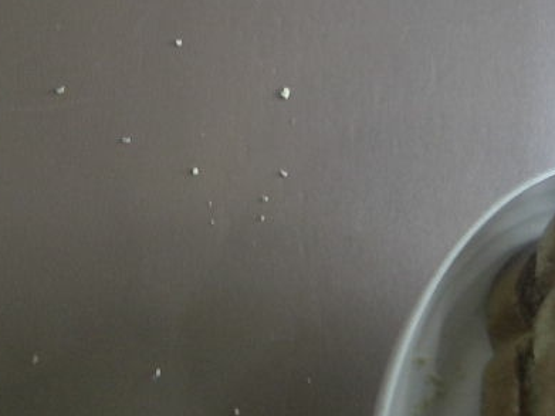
> camera to point (34, 57) distance pls
204 mm
> What distance is there between point (210, 273) and point (376, 250)?
59 mm
> What's the camera's distance to point (356, 290)?
225 mm
> Which of point (202, 411) or point (354, 166) is the shorter distance from the camera?
point (202, 411)
> what is distance between point (202, 411) and point (356, 290)
63 mm
> how far is point (347, 405) from point (34, 57) in real life
147 mm
